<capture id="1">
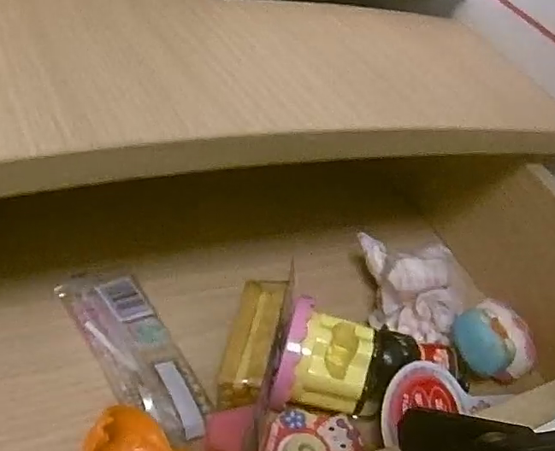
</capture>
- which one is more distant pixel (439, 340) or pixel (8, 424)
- pixel (439, 340)
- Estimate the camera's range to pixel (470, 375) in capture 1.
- 340 millimetres
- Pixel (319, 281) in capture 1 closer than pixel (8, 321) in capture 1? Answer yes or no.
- no
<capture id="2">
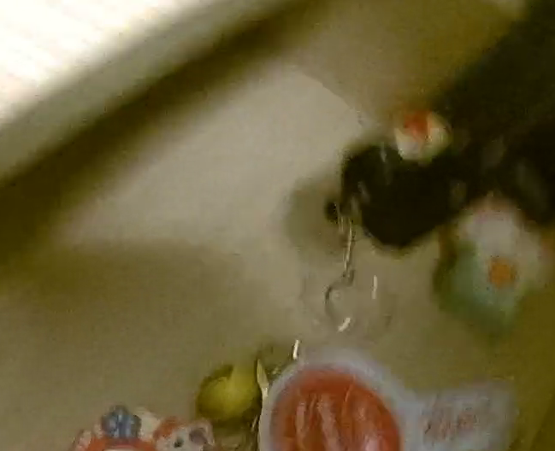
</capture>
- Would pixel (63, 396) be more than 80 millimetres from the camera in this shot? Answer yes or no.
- yes
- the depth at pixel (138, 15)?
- 147 millimetres
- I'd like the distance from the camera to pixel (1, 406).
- 179 millimetres
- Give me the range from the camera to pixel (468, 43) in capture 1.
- 429 millimetres
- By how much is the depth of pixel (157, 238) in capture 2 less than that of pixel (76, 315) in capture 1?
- 73 millimetres
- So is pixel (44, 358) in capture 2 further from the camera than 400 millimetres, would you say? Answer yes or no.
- no
